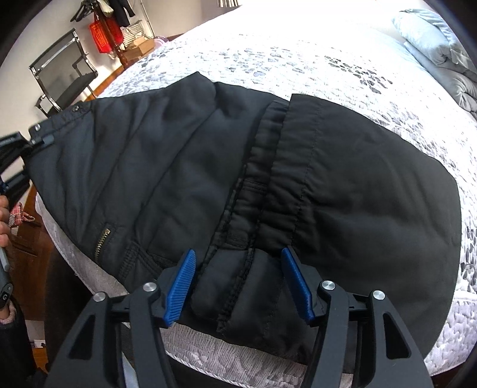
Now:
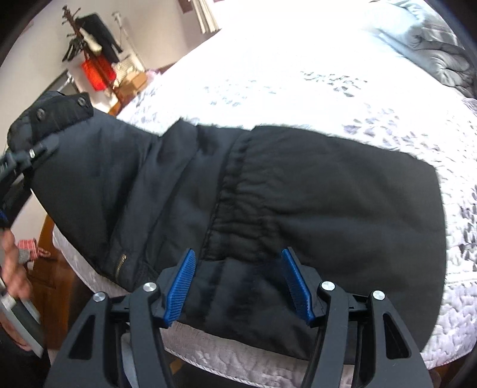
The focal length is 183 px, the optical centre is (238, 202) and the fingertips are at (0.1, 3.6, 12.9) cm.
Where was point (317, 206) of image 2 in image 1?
[361, 201]
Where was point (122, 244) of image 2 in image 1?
[106, 215]
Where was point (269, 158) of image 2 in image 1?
[311, 135]
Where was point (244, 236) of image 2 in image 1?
[277, 227]
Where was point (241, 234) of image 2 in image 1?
[273, 224]
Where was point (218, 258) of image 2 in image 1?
[241, 249]
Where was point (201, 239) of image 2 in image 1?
[215, 220]
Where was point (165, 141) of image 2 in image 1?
[173, 97]
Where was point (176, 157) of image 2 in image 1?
[187, 115]
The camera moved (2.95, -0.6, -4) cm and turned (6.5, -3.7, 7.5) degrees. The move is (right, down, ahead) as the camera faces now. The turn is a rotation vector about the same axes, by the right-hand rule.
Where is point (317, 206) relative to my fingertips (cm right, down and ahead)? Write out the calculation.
Match in image 1: (361, 201)
Lens distortion: too large to triangulate
Depth: about 14.0 cm
Right of the camera: about 6.5 cm
Down from the camera: about 0.3 cm
From the fingertips = (right, down, depth) - fingertips = (6.5, 0.3, 14.0) - (0.1, 3.6, 12.9) = (6.4, -3.3, 1.1) cm
Is that point where the fingertips would close? no
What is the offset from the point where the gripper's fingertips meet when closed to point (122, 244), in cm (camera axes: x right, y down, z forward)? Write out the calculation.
Match in image 1: (106, 215)
Lens distortion: too large to triangulate
Depth: about 18.9 cm
Right of the camera: about -14.4 cm
Down from the camera: about 5.1 cm
From the fingertips = (right, down, depth) - fingertips = (-14.4, 5.1, 18.9) - (0.1, 3.6, 12.9) = (-14.5, 1.5, 6.0) cm
Is that point where the fingertips would close? no
